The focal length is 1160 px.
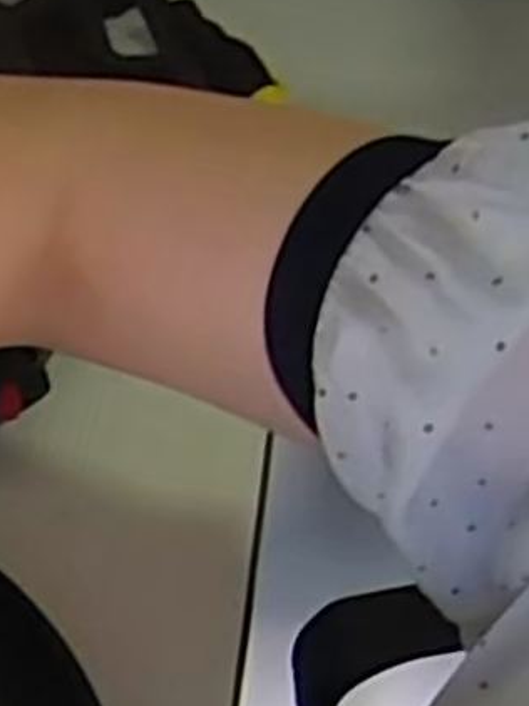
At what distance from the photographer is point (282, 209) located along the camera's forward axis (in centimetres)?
31.3

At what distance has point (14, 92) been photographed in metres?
0.334

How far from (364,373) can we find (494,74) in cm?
49.6

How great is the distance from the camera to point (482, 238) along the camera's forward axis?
275mm

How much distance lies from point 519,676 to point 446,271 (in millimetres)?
109

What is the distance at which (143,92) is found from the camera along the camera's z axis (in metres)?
0.345

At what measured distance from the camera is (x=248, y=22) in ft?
2.571

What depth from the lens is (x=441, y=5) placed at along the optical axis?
778 millimetres

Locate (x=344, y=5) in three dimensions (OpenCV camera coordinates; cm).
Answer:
(4.9, -22.0, 77.5)

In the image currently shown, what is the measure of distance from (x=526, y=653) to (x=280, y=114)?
0.537ft

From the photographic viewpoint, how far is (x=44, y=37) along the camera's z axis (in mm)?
625

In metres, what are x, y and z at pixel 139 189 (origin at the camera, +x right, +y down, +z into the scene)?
(-0.034, -0.044, 0.318)

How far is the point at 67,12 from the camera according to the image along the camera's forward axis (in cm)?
62.9

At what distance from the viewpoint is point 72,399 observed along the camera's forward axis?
1.464ft

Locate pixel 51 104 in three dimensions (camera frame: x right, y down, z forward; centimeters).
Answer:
(-6.1, -7.0, 33.3)
